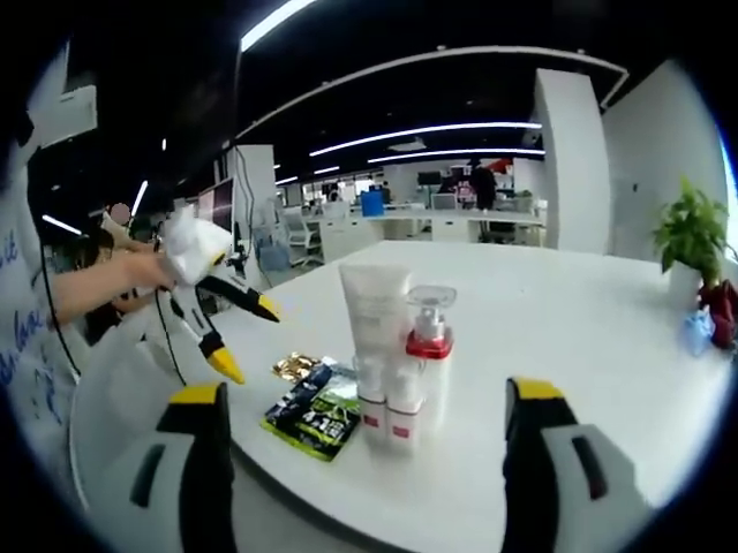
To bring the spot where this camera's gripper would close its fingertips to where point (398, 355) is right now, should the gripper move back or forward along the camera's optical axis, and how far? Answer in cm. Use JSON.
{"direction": "forward", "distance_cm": 5.7}

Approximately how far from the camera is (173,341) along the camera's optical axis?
429mm

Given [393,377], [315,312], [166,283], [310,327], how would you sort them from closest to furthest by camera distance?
[393,377] < [166,283] < [310,327] < [315,312]

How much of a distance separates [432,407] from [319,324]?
34.4 cm

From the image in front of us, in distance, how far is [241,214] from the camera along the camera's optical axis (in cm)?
360.6

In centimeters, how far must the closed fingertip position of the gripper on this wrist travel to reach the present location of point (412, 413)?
7.0

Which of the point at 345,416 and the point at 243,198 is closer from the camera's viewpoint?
the point at 345,416

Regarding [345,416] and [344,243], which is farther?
[344,243]

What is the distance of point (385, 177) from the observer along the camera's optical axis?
5058 mm

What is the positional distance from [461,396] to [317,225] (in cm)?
342.0

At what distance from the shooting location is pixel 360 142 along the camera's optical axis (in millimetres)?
4613

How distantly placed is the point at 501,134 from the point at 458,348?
18.227 ft

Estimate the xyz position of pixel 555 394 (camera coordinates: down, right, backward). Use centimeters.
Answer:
(5.0, 7.8, -6.9)

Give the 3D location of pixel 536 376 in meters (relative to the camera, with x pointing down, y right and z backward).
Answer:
(0.142, 0.239, -0.258)

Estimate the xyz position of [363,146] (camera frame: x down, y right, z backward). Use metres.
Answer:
(-2.905, -0.075, -4.920)

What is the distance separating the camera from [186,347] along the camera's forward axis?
1.345ft

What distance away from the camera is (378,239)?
3.06m

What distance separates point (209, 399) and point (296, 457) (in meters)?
0.19

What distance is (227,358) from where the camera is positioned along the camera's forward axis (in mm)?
226

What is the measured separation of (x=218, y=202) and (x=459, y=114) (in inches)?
174.38

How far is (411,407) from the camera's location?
0.17 meters

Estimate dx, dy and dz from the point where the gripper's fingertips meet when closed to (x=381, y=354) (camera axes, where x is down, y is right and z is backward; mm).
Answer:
(9, 0, -62)

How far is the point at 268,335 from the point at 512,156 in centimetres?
572.0

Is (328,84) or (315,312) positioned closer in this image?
(315,312)

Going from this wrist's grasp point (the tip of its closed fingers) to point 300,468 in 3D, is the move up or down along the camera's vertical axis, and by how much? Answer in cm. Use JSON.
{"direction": "down", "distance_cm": 14.3}

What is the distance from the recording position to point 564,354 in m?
0.28

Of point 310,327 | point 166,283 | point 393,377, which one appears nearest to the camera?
point 393,377
